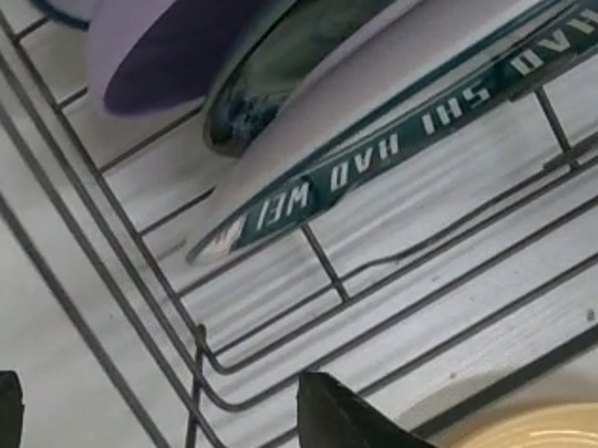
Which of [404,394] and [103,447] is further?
[404,394]

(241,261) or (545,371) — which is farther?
(545,371)

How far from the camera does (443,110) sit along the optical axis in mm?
316

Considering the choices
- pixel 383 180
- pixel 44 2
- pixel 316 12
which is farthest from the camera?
pixel 383 180

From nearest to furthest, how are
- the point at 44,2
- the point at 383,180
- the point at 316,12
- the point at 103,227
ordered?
the point at 44,2 → the point at 316,12 → the point at 103,227 → the point at 383,180

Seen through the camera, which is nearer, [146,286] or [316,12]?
[316,12]

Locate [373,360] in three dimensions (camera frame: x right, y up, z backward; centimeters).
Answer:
(3.4, -6.4, -35.0)

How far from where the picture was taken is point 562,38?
29.8 centimetres

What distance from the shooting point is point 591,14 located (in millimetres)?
286

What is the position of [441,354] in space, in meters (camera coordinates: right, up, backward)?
(0.066, -0.062, -0.357)

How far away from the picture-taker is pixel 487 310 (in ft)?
1.177

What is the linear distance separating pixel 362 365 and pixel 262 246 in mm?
76

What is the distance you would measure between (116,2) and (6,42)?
16.0 centimetres

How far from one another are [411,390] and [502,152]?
0.116 metres

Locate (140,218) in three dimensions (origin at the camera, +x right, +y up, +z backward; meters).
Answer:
(-0.069, 0.003, -0.320)

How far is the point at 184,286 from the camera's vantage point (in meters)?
0.328

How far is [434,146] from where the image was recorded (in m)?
0.344

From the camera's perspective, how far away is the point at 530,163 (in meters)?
0.354

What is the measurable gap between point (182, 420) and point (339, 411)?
23.7 cm

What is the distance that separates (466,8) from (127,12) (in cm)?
7.0

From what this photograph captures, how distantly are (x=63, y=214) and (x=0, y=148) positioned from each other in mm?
38

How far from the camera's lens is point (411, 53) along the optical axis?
0.457ft

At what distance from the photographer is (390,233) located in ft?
1.131
